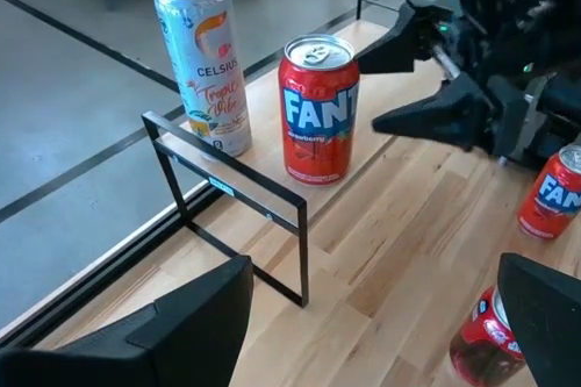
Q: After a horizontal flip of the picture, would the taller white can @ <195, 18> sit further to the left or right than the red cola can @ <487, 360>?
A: right
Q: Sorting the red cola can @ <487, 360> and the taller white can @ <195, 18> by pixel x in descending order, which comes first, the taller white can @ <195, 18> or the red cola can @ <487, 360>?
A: the red cola can
